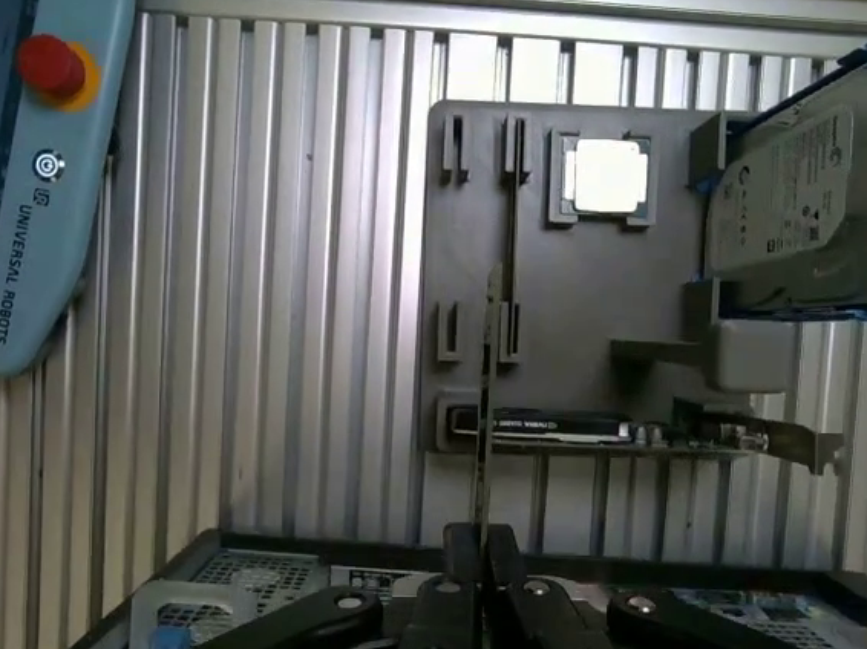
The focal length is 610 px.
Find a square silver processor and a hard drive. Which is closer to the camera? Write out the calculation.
Square silver processor: at (607, 172), depth ≈ 35.4 cm
Hard drive: at (808, 241), depth ≈ 27.3 cm
Compare the depths: 27.3 < 35.4
Answer: hard drive
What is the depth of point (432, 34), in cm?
37.2
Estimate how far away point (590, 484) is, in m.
0.386
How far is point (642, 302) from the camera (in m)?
0.371
